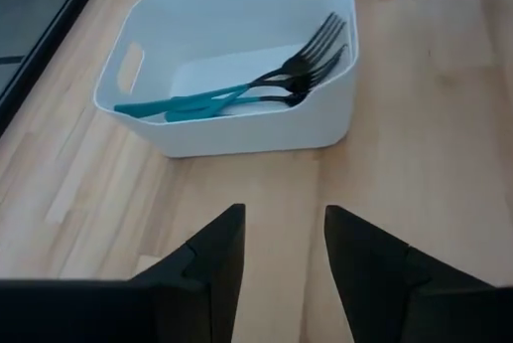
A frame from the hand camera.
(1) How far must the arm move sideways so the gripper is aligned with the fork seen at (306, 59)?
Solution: 3.1 cm right.
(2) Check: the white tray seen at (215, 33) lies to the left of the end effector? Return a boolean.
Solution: True
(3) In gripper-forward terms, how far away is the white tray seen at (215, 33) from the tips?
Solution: 24.5 cm.
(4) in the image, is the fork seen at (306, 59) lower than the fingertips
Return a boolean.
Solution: False.
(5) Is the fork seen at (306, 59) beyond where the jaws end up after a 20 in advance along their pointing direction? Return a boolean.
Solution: False
